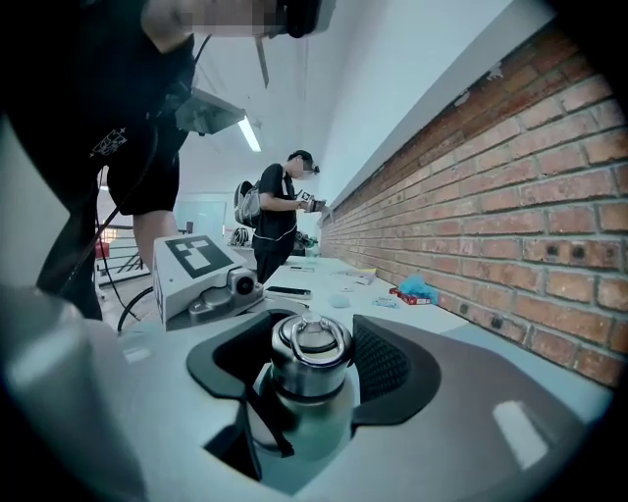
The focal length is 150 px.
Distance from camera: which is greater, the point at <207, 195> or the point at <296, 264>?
The point at <207, 195>.
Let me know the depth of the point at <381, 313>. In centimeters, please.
~37.5 cm.
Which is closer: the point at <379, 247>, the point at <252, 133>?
The point at <379, 247>.
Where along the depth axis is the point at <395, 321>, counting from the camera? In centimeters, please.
~33.0 cm.
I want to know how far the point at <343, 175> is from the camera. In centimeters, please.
~119.6 cm.
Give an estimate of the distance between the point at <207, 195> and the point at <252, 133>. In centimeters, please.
~233.0 cm.
